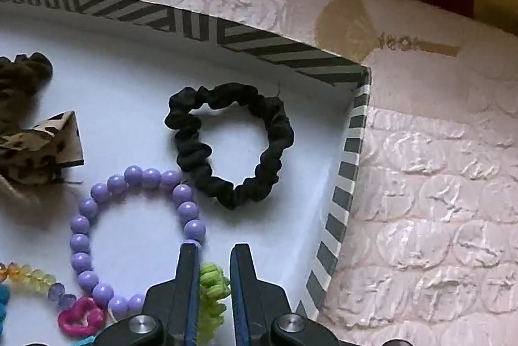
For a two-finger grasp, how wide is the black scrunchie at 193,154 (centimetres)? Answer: 5.5
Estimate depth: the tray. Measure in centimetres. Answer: 20.2
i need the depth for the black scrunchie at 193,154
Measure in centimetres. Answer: 16.1
